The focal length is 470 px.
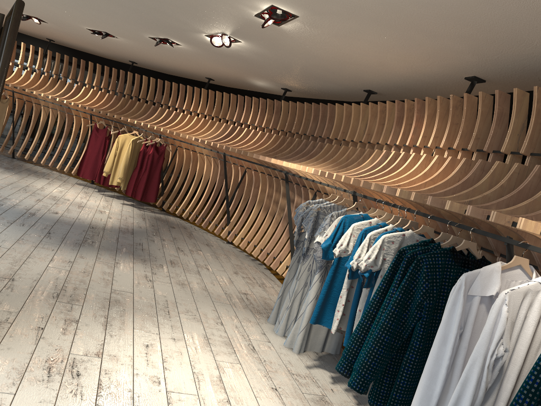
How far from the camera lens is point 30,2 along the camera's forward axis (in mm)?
6986

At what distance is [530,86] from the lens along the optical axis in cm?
415

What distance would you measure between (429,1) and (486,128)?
50.6 inches

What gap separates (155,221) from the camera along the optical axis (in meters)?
7.93

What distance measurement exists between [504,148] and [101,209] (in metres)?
6.12

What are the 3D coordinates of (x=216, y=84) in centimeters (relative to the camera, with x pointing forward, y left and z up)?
(985, 114, 233)

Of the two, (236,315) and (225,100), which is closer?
(236,315)

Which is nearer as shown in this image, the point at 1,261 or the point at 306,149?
the point at 1,261

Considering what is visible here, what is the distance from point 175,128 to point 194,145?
110cm

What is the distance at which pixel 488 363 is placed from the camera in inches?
79.9

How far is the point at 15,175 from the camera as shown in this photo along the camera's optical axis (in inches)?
332

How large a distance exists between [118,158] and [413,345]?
745 cm

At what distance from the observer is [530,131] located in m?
3.30

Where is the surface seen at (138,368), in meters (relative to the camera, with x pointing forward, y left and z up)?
(2.94, 0.83, -1.09)

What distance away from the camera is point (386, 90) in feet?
19.4

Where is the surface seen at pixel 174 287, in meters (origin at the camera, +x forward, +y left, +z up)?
(4.75, 0.97, -0.94)

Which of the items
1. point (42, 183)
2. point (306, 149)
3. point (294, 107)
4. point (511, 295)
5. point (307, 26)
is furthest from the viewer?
point (42, 183)

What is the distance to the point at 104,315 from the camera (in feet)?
11.7

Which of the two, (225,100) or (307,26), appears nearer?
(307,26)

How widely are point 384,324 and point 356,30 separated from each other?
101 inches

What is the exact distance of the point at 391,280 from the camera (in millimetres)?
2843

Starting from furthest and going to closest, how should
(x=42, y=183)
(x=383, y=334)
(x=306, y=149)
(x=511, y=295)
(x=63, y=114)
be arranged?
(x=63, y=114) > (x=42, y=183) > (x=306, y=149) > (x=383, y=334) > (x=511, y=295)

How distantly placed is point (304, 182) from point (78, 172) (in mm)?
5120
